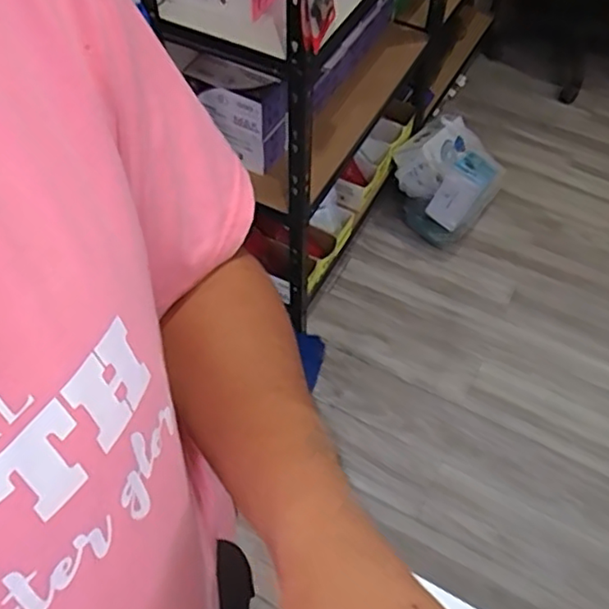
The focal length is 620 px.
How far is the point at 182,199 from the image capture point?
12.95 inches

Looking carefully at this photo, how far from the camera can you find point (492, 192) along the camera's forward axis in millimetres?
1873

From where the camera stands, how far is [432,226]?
5.763ft

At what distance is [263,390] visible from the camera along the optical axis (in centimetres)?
30.3

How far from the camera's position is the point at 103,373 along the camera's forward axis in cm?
22.1

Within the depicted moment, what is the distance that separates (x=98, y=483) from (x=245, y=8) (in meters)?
0.896

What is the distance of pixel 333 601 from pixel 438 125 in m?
1.666

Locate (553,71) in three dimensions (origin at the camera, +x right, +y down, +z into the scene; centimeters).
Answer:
(87.7, -82.0, 217.7)

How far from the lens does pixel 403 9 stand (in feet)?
5.179

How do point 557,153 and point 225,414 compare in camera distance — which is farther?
point 557,153

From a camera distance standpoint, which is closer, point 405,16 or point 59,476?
point 59,476

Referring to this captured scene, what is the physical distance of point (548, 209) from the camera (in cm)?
187.5

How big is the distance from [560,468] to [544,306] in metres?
0.463

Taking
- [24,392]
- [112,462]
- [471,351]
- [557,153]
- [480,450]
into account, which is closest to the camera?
[24,392]

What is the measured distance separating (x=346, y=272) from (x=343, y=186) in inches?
10.03

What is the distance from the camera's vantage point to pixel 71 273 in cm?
21.3

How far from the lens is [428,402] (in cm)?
152.9

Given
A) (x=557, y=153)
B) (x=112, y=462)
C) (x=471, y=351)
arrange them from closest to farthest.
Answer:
1. (x=112, y=462)
2. (x=471, y=351)
3. (x=557, y=153)

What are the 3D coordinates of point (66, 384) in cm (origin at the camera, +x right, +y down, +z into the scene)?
(-7.9, 2.7, 20.6)

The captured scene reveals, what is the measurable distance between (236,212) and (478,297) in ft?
4.728

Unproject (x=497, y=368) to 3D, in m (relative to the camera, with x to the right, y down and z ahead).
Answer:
(0.494, 0.165, 1.579)

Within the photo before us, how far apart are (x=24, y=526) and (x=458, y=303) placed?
1.591 metres

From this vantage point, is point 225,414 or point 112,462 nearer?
point 112,462
